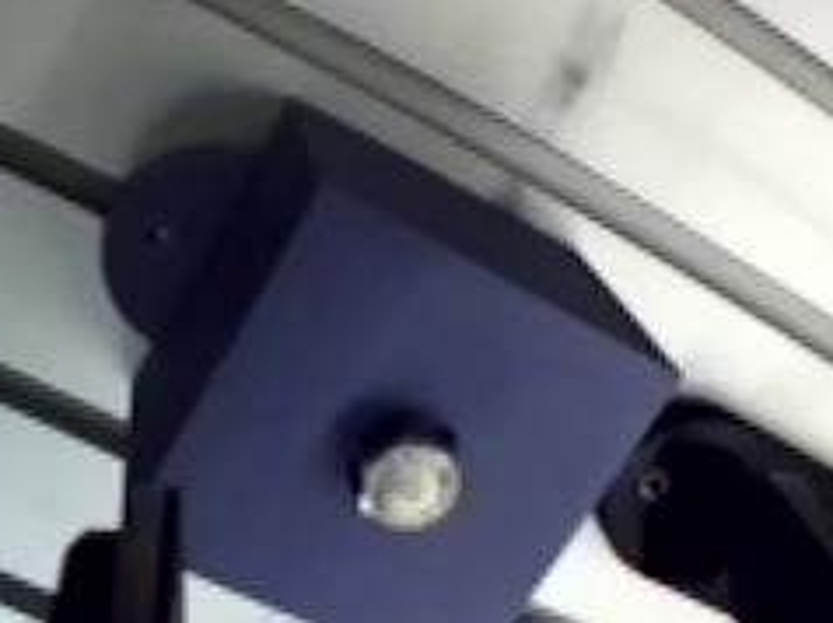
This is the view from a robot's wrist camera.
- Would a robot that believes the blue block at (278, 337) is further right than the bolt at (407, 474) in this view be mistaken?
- yes
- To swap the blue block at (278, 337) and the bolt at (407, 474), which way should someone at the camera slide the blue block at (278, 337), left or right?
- right
